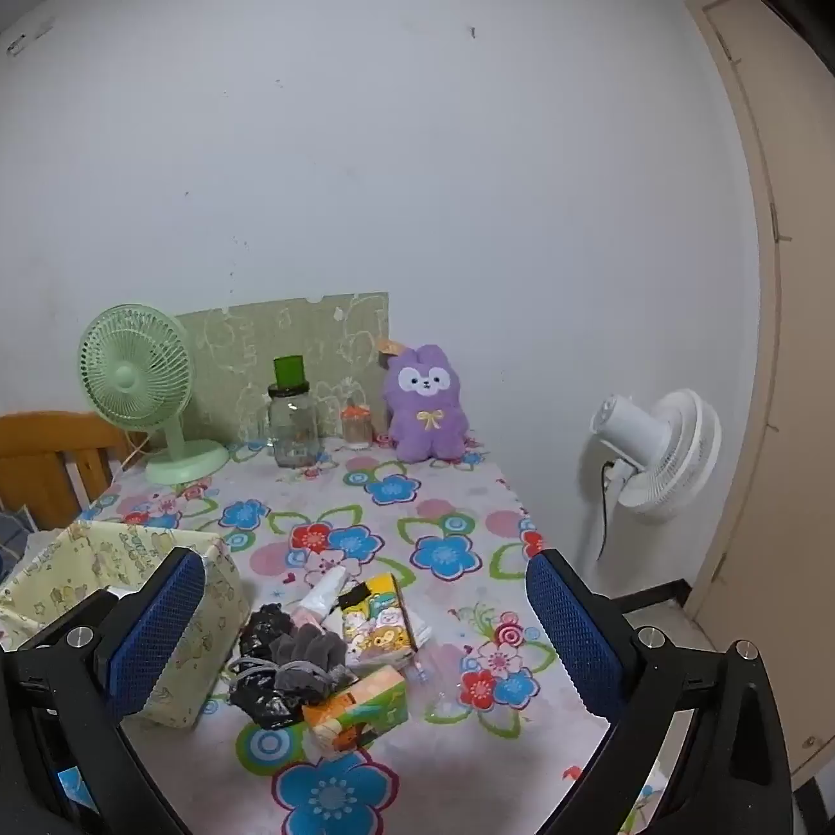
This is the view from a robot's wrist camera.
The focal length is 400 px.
Prompt: The box near (369, 708) and the purple plush: which of them is farther from the lens? Format: JSON
Response: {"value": "purple plush"}

Prompt: Checking: how far is the green fan from my camera right now? Give it in centimetres. Format: JSON
Response: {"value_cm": 53.3}

Prompt: Any idea how far the green fan near (137, 367) is from the purple plush near (422, 386)? Give it in centimetres. Format: JSON
Response: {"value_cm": 47.7}

Prompt: Let me know whether the purple plush exceeds 6.9 centimetres in width. Format: JSON
Response: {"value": true}

